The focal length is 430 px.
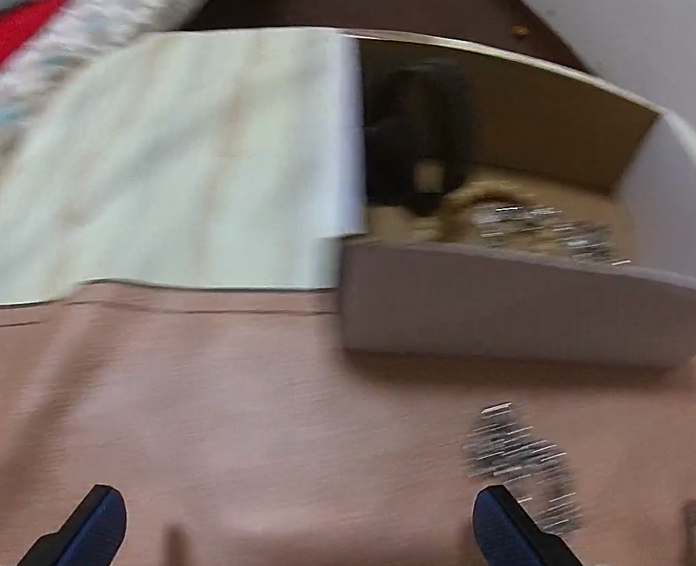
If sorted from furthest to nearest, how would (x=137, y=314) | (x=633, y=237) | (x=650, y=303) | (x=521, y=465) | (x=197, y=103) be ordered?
(x=197, y=103)
(x=633, y=237)
(x=137, y=314)
(x=521, y=465)
(x=650, y=303)

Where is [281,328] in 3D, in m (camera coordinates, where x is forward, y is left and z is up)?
(0.167, 0.026, -0.018)

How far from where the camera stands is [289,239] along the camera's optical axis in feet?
0.623

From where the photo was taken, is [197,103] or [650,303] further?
[197,103]

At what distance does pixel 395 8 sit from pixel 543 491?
1.724 m

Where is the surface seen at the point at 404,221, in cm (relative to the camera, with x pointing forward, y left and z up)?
(20.0, -2.7, 3.0)

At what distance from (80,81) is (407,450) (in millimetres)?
359

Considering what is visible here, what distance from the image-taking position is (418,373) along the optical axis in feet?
0.528

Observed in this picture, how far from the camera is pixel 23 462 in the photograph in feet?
0.403

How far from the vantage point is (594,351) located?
0.514 feet

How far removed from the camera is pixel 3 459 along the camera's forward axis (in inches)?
4.78

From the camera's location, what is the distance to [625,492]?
139 mm

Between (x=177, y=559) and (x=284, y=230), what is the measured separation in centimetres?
14.4

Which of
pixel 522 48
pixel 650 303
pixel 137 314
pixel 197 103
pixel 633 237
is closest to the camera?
pixel 650 303

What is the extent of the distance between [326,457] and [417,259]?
7.9cm

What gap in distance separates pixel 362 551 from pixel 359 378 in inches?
2.52

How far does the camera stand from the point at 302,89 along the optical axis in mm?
254

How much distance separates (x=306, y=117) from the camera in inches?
9.36

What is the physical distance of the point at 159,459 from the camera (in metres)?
0.134

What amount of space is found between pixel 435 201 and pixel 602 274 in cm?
9.4

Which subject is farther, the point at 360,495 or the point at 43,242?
the point at 43,242

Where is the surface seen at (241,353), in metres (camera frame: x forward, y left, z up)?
(0.160, 0.041, -0.027)

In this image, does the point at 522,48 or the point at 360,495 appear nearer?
the point at 360,495
